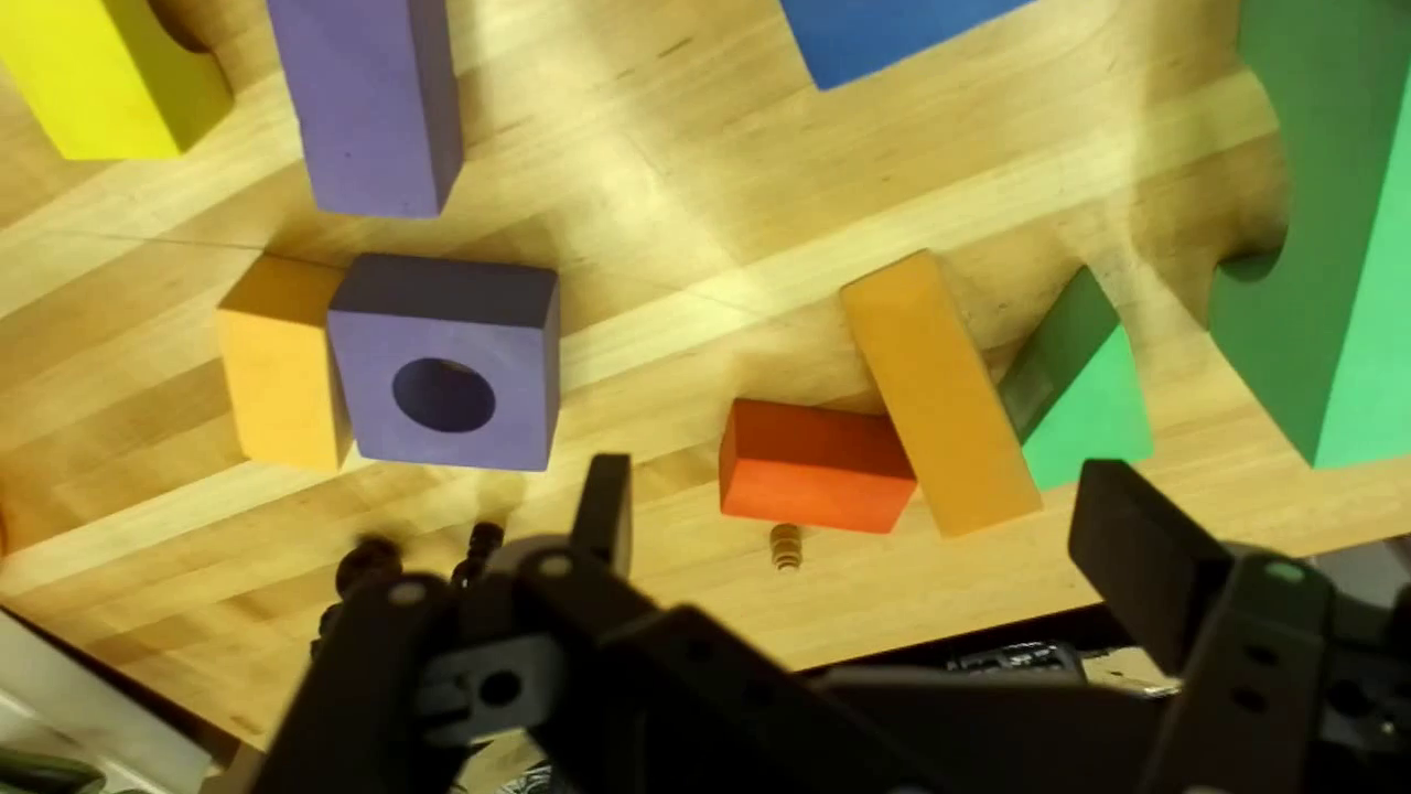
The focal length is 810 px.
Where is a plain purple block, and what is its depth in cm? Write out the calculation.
Location: (365, 47)
Edge pixels: (298, 116), (457, 93)
Apparent size = √((457 - 298)² + (116 - 93)²) = 161 px
Real size ≈ 4.7 cm
Depth = focal length × real size / apparent size = 810 × 4.7 / 161 = 23.6 cm
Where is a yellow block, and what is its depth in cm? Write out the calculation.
Location: (904, 318)
Edge pixels: (883, 269), (995, 521)
Apparent size = √((995 - 883)² + (521 - 269)²) = 276 px
Real size ≈ 9.9 cm
Depth = focal length × real size / apparent size = 810 × 9.9 / 276 = 29.1 cm
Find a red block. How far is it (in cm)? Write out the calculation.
Location: (816, 470)
Edge pixels: (810, 525), (825, 409)
Apparent size = √((825 - 810)² + (525 - 409)²) = 117 px
Real size ≈ 4.9 cm
Depth = focal length × real size / apparent size = 810 × 4.9 / 117 = 33.9 cm
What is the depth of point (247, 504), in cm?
40.2
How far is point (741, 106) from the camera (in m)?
0.264
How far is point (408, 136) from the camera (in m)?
0.236
